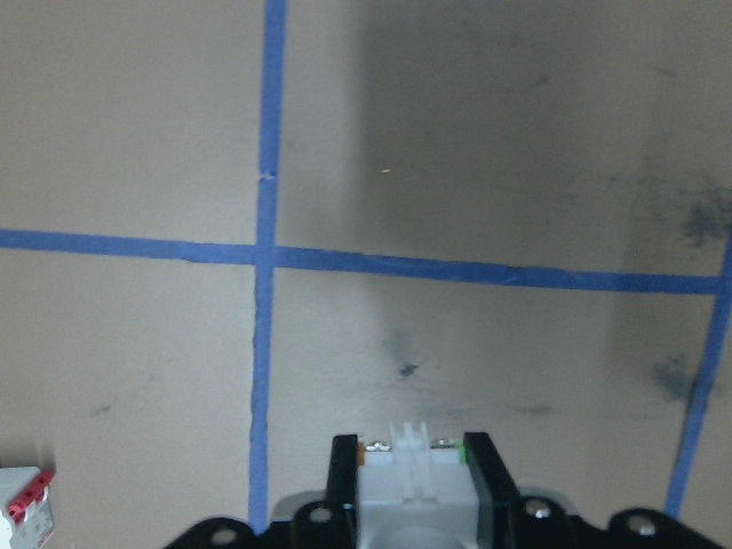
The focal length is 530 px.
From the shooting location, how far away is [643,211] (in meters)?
0.27

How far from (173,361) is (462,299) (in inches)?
6.19

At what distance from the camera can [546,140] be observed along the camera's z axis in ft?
0.85

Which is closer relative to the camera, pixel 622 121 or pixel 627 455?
pixel 622 121

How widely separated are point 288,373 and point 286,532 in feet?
0.59

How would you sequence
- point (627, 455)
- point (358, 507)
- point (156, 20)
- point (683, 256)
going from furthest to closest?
1. point (627, 455)
2. point (683, 256)
3. point (156, 20)
4. point (358, 507)

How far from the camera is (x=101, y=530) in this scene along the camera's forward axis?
0.31 metres

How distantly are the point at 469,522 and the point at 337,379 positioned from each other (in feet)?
0.53

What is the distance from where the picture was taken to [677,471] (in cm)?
30.2

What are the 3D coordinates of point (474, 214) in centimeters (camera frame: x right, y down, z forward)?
(5.1, -2.9, 26.6)

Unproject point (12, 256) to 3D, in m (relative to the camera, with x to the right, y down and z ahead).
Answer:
(-0.183, -0.007, 0.268)

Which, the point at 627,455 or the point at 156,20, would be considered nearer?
the point at 156,20

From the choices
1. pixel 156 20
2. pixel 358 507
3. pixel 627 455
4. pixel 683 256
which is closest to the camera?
pixel 358 507

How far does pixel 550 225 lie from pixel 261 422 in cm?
18.7

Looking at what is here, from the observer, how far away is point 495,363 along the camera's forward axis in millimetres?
285

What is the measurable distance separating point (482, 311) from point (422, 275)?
1.48 inches

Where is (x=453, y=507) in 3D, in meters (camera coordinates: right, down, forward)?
(0.020, 0.058, 0.131)

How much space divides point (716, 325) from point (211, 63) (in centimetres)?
29.1

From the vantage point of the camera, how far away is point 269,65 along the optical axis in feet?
0.81

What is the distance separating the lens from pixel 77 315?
27.5 cm

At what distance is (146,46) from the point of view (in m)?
0.24

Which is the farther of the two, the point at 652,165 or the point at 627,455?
the point at 627,455

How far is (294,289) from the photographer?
274mm
